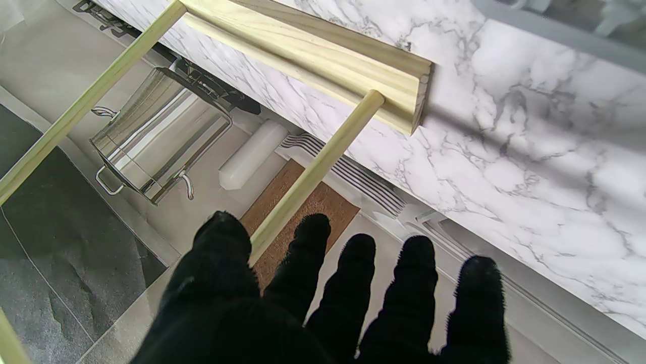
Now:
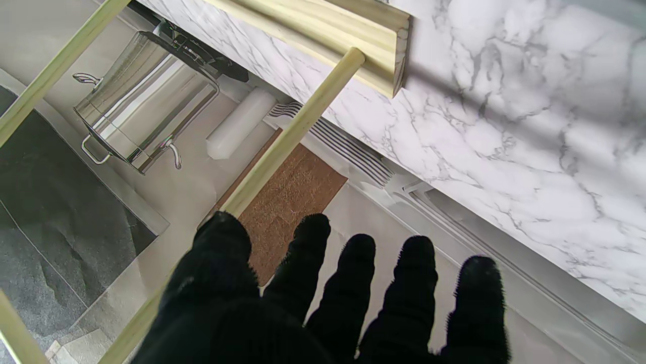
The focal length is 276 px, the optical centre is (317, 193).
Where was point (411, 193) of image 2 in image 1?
[424, 223]
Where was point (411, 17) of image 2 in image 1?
[432, 64]
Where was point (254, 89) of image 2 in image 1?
[266, 121]
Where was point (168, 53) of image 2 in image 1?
[183, 88]
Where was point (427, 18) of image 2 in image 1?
[449, 65]
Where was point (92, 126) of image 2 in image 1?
[107, 157]
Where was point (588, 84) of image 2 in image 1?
[617, 130]
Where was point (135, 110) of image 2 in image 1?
[149, 142]
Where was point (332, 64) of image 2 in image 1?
[350, 104]
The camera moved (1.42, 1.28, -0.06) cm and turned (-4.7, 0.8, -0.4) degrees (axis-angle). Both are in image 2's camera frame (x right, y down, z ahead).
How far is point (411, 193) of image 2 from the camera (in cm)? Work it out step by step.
Same point in image 1: (424, 223)
Lens distortion: small
With the camera's turn undone = (424, 223) rotated by (4.7, -0.8, 0.4) degrees = (419, 201)
Parallax in x = 419 - 411 = 8 px, too small to triangulate
Depth by eye ~ 45.9 cm
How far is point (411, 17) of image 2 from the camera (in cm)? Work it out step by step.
Same point in image 1: (432, 64)
Lens distortion: small
With the camera's turn undone = (432, 64) rotated by (4.7, -0.8, 0.4) degrees = (433, 37)
Parallax in x = 433 - 411 = 22 px
Pixels from centre = 433 - 317 = 116 px
Depth = (focal length * move right - pixels from centre * move ahead) / parallax = (276 * 1.42 - 116 * (-0.06)) / 22 = (391.92 - (-6.96)) / 22 = 398.88 / 22 = 18.1 cm
